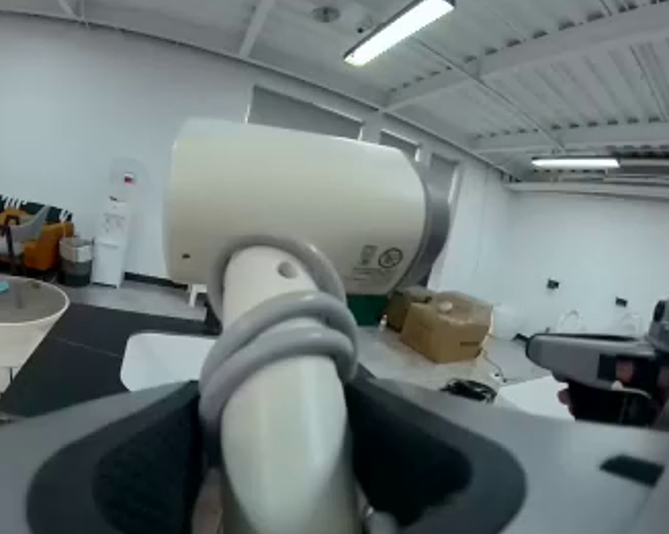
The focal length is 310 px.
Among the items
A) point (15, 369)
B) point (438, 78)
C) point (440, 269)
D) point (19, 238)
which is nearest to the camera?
point (15, 369)

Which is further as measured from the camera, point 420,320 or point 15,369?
point 420,320

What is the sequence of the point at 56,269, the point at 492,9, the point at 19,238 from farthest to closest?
the point at 56,269
the point at 492,9
the point at 19,238

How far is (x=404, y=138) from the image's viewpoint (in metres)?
3.96

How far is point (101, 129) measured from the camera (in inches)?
88.22

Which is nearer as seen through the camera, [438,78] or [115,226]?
[115,226]

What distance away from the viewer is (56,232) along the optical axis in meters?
1.95

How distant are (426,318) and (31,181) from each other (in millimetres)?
4163

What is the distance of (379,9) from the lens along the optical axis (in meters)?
1.89

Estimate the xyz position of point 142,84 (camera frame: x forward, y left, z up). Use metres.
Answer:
(2.327, 1.835, 1.790)

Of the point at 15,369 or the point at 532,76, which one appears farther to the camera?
the point at 532,76

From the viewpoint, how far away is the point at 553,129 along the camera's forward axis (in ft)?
10.47

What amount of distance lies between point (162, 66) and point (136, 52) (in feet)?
1.04

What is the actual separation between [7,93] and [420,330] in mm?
4828

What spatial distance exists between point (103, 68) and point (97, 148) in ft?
2.71

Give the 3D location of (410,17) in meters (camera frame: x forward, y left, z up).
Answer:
(1.564, -0.530, 1.503)

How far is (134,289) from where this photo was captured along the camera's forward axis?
254.6cm

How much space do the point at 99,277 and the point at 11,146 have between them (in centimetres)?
161.7

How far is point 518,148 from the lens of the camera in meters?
3.65

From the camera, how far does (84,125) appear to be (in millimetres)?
2148

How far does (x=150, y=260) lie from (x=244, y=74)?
7.327 feet

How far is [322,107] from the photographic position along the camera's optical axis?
131.89 inches

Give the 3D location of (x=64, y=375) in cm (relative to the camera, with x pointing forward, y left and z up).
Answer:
(38.9, 44.1, -19.9)
